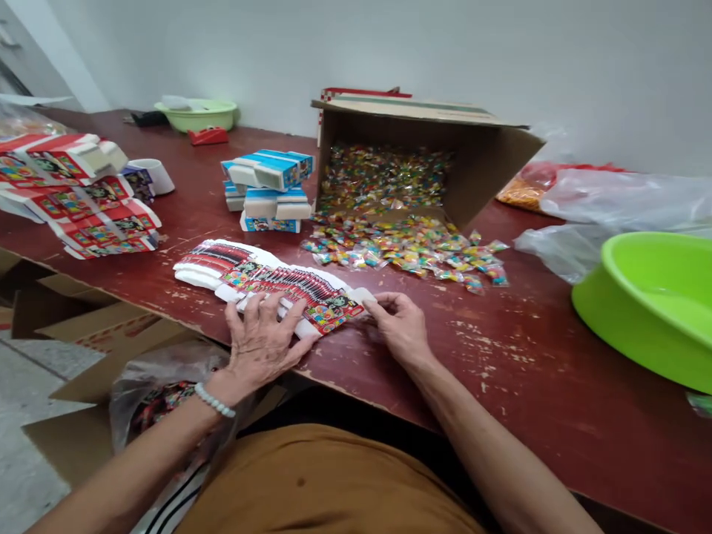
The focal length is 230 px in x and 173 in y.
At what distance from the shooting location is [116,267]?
396 millimetres

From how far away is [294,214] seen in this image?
0.47 metres

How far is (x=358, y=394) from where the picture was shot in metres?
0.32

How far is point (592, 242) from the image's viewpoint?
23.48 inches

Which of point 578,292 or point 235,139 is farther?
point 235,139

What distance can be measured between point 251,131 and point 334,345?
4.510 feet

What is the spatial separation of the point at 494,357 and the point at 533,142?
0.47 m

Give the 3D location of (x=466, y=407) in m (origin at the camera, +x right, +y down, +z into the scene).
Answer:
(0.114, 0.198, 0.273)

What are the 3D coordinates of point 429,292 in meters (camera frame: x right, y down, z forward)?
(0.134, 0.064, 0.472)

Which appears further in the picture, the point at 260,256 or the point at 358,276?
the point at 358,276

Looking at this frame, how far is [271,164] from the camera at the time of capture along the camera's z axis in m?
0.43

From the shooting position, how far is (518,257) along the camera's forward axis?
608mm

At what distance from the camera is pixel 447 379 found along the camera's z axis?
0.28 m

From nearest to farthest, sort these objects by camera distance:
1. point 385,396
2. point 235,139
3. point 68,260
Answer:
point 385,396
point 68,260
point 235,139

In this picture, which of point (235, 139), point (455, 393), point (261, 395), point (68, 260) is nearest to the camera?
point (455, 393)

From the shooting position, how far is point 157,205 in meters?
0.56

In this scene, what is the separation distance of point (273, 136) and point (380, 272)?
1.11m

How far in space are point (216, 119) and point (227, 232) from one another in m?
0.89

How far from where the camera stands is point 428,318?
427 millimetres

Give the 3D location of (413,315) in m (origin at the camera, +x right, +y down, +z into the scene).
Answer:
(0.075, 0.087, 0.334)

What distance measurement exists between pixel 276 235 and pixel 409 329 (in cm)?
39.2

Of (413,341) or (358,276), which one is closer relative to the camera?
(413,341)

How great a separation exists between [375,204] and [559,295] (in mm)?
486
